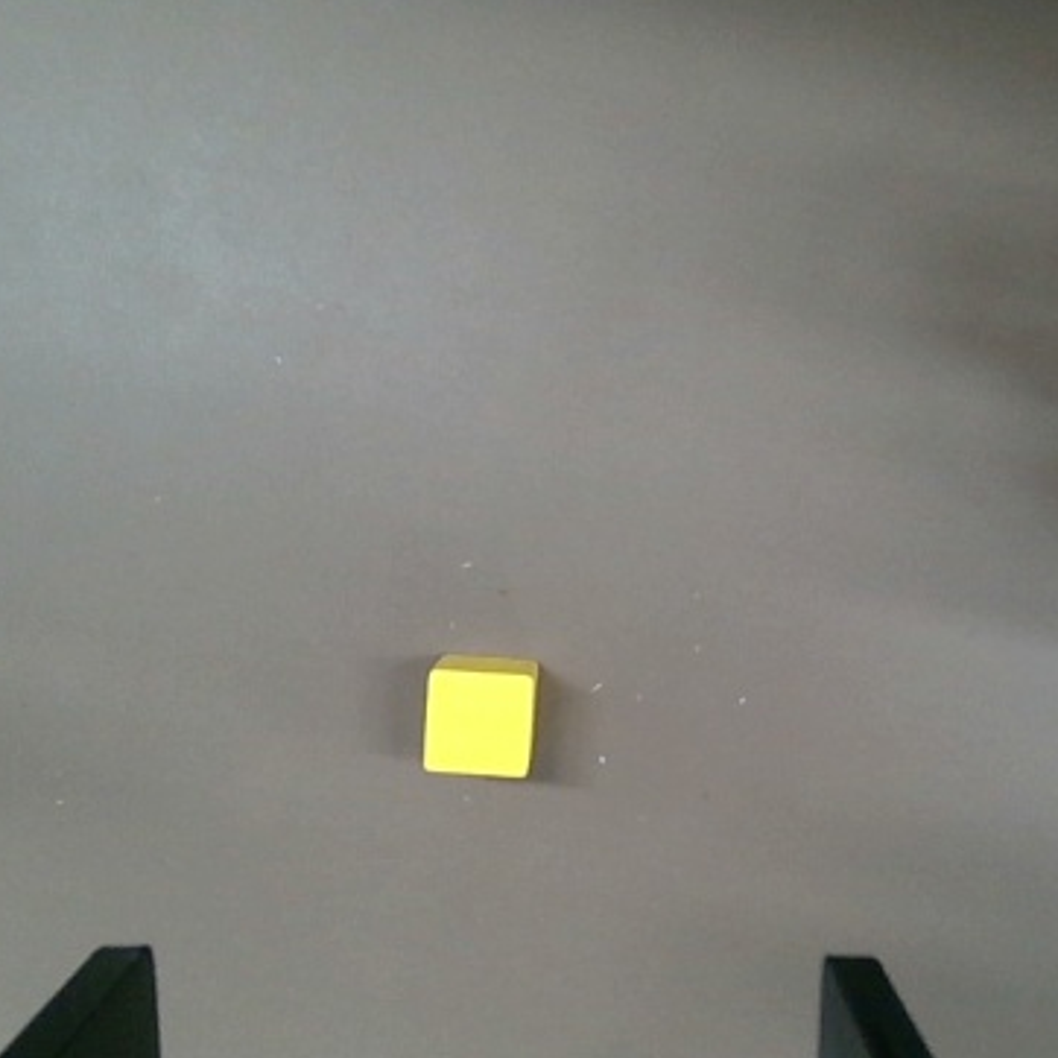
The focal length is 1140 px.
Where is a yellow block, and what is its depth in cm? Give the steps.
Pixel: (480, 705)
Edges: (476, 775), (485, 659)
Span in pixels = √((485 − 476)² + (775 − 659)²) = 116 px
Actual span ≈ 5.5 cm
Depth = focal length × actual span ÷ span in pixels = 1140 × 5.5 ÷ 116 = 54.1 cm
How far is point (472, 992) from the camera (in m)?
0.59
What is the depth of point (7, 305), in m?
0.58
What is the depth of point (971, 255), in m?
0.55
